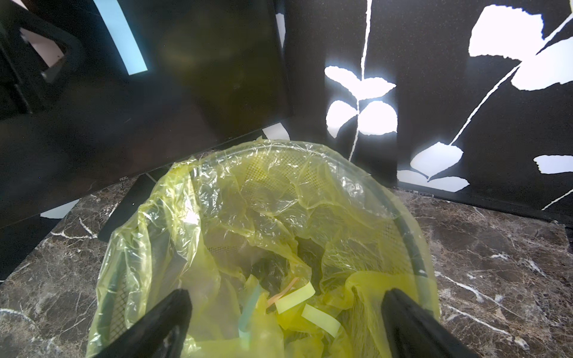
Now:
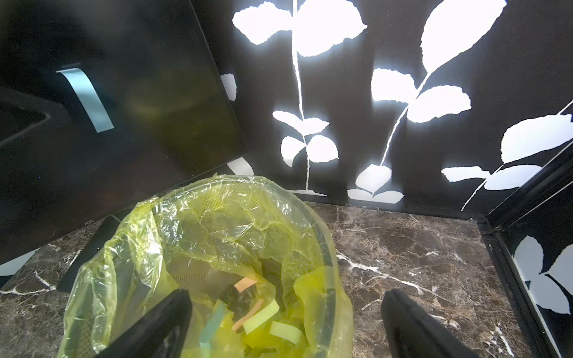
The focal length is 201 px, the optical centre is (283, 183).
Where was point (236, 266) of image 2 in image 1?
[273, 243]
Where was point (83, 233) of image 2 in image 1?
[120, 187]
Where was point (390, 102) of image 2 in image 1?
[494, 58]
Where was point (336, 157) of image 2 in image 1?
[393, 129]
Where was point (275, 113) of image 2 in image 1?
[328, 69]
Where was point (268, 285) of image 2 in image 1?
[303, 266]
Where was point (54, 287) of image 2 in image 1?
[95, 235]
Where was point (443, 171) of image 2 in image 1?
[537, 159]
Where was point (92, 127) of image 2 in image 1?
[123, 69]
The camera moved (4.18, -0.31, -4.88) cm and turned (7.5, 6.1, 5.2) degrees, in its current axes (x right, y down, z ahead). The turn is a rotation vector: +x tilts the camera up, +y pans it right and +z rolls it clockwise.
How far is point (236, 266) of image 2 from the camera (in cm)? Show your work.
In image 1: (273, 243)
Lens distortion: small, but non-square pixels can throw off triangulation
Depth by eye ~ 33.1 cm
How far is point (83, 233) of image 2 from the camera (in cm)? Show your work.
In image 1: (120, 187)
Lens distortion: small
Corrected for the turn = (120, 187) rotated by (-7.5, -6.1, -5.2) degrees = (80, 233)
Disparity in x = 80 - 83 = -3 px, too small to triangulate
Depth by eye ~ 56.4 cm
